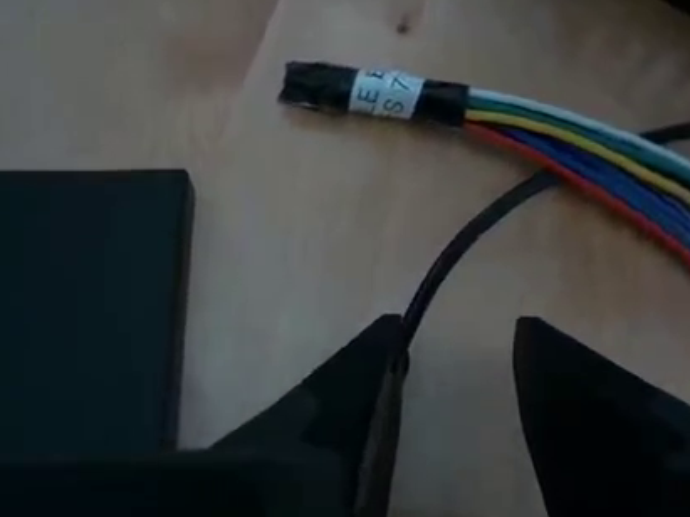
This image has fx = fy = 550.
### What lateral offset do the fingertips have to make up to be aligned with the flat black bar at 22,302?
0.082 m left

### Depth of the flat black bar at 22,302 from the viewer?
about 0.101 m

